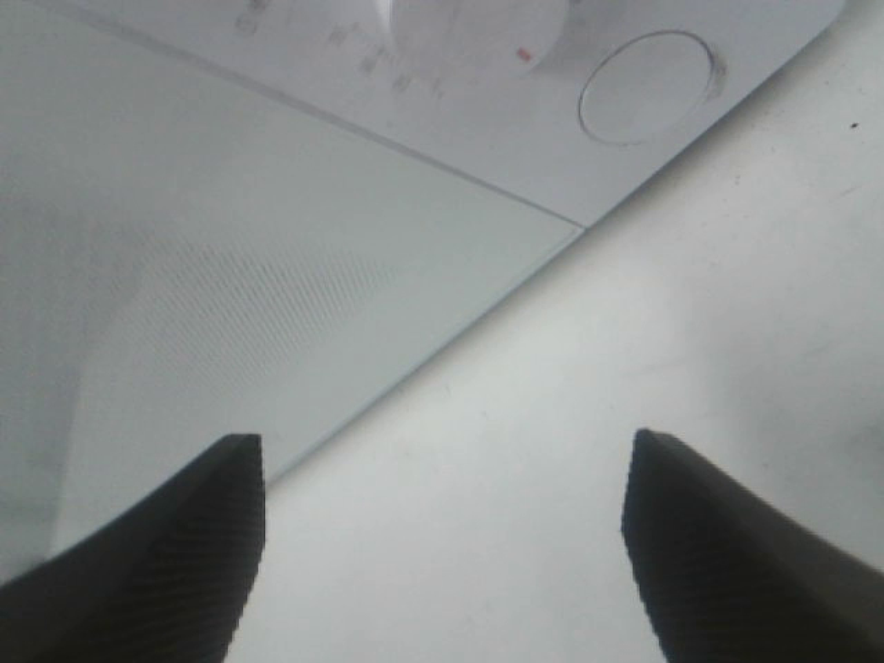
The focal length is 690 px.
Input: my fingertips and the round button @ column 652, row 86: how far apart (centimetres)? Digits only.
Output: 11.1
